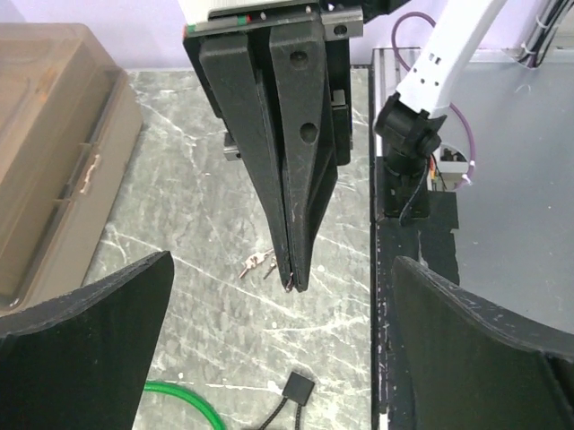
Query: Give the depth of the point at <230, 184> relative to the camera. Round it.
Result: about 67 centimeters
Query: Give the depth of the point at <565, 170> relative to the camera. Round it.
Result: about 61 centimeters
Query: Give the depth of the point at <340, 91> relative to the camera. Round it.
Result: about 20 centimeters
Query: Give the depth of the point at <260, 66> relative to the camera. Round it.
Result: about 17 centimeters
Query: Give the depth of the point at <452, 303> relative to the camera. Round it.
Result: about 9 centimeters
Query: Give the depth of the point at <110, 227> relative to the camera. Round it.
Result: about 65 centimeters
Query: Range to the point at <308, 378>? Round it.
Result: about 51 centimeters
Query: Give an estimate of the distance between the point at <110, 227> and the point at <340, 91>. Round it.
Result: about 56 centimeters
